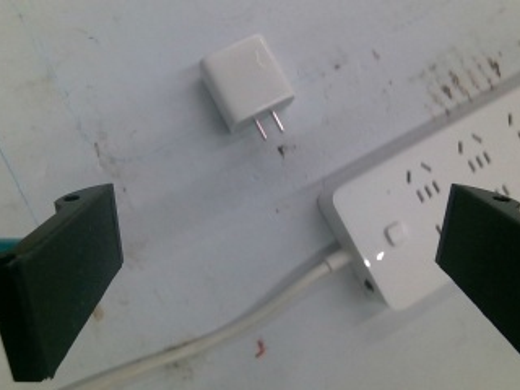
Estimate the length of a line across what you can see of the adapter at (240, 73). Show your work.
Real size ≈ 5.2 cm
Edge pixels: (225, 47), (266, 118)
Apparent size = √((266 - 225)² + (118 - 47)²) = 82 px
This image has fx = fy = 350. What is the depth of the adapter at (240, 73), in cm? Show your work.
Distance from the camera = focal length · real size / apparent size = 350 · 5.2 / 82 = 22.2 cm
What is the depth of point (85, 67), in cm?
24.2
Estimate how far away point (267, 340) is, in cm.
23.6
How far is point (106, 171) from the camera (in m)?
0.236
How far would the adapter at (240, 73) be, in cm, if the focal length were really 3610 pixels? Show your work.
Distance from the camera = focal length · real size / apparent size = 3610 · 5.2 / 82 = 228.9 cm
